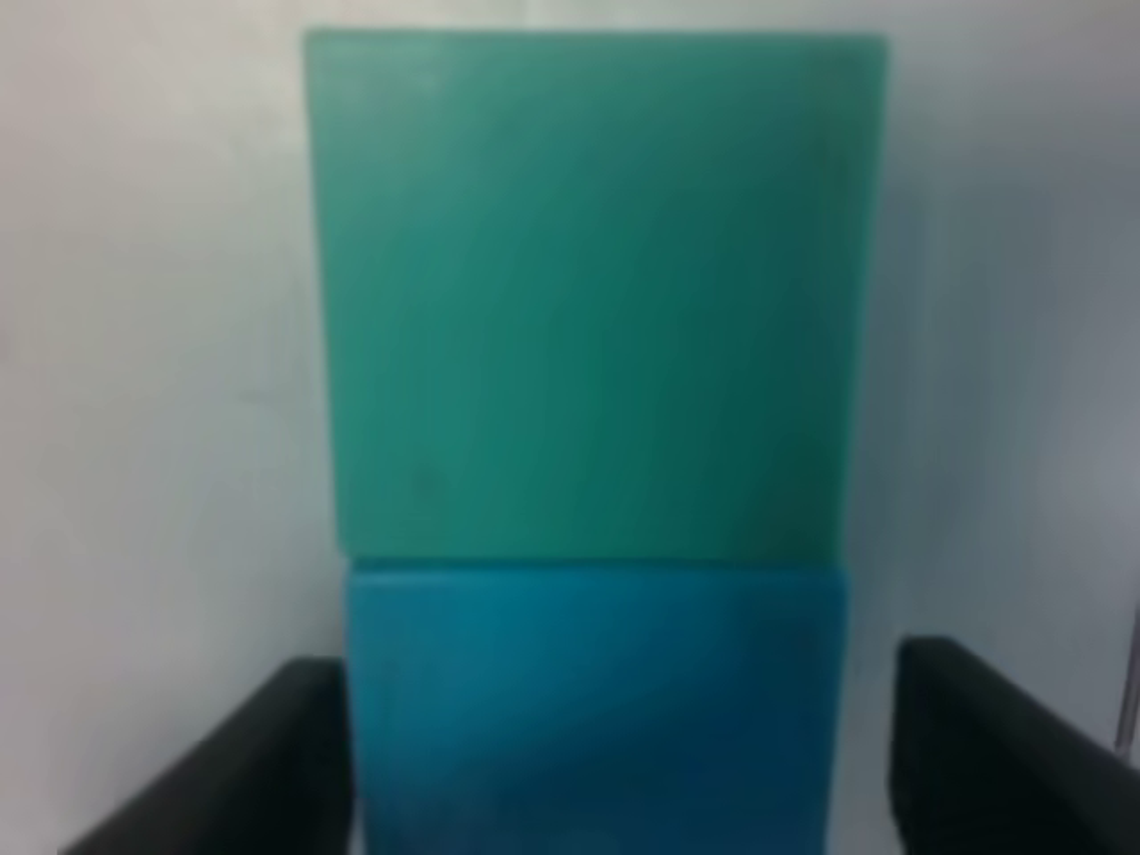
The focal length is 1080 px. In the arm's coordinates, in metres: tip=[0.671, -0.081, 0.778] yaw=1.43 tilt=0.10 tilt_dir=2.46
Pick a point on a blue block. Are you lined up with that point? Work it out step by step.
Blue block: pixel (597, 704)
Where the gripper would land: (596, 699)
Gap right in the image ≈ -0.003 m
Gap up in the image ≈ 0.015 m
Image right, in the arm's axes = (cos(yaw), sin(yaw)) = (cos(1.43), sin(1.43)) = (0.140, 0.990)
Image up, in the arm's axes = (-sin(yaw), cos(yaw)) = (-0.990, 0.140)
Move = gap right * image right + gap up * image up = -0.003 * (0.140, 0.990) + 0.015 * (-0.990, 0.140) = (-0.015, -0.001) m
Goal = tip + move = (0.671, -0.081) + (-0.015, -0.001) = (0.656, -0.082) m
Length of the move = sqrt((-0.015)^2 + (-0.001)^2) = 0.015 m
Lined up (within 0.02 m)? 0.015 < 0.02, so yes
